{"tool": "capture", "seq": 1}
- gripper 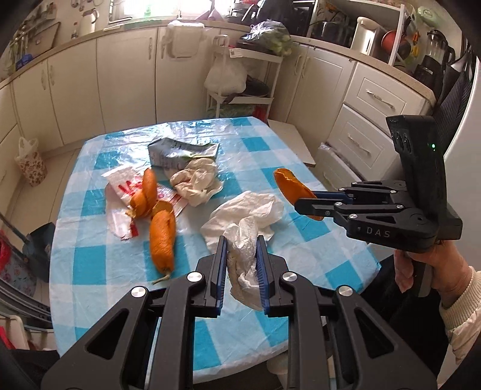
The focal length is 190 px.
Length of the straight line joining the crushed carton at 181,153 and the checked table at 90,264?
From the crushed carton at 181,153 to the checked table at 90,264 it is 22.6cm.
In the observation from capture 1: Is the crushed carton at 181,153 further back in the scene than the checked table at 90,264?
yes
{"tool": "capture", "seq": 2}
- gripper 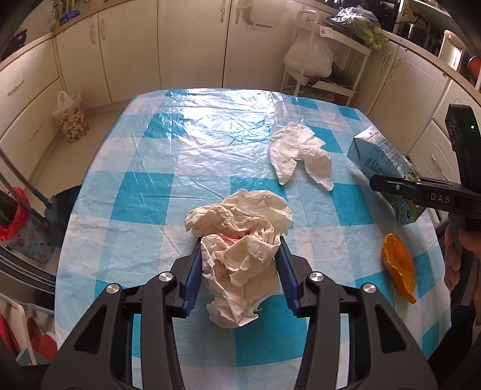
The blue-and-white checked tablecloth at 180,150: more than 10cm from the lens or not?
yes
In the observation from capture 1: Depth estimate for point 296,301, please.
Relative to the camera, point 296,301 sits at a depth of 6.2cm.
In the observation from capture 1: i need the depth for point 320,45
Measured from the camera, point 320,45 is 62.6cm away.
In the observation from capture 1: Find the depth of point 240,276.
The camera sees point 240,276 at a depth of 10.3cm.
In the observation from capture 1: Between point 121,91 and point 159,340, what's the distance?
The distance from point 121,91 to point 159,340 is 122.4cm.
